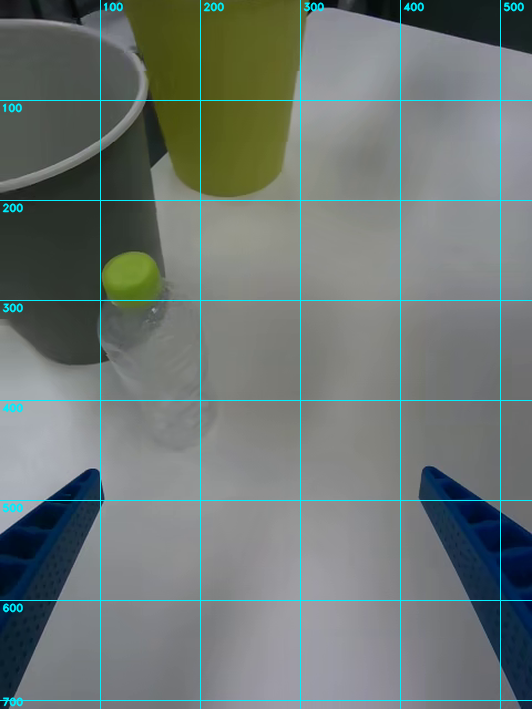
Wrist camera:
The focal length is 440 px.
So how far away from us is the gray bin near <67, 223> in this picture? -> Roughly 28.3 cm
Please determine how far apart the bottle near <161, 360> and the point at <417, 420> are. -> Roughly 26.1 cm
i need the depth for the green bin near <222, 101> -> Roughly 46.2 cm
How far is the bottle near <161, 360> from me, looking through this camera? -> Roughly 27.4 cm
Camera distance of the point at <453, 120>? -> Roughly 68.9 cm
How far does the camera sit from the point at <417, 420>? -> Roughly 41.6 cm
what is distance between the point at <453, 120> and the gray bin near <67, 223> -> Roughly 66.0 cm
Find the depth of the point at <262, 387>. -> Roughly 43.2 cm
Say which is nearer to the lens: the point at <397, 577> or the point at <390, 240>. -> The point at <397, 577>
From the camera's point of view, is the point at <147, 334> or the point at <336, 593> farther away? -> The point at <336, 593>
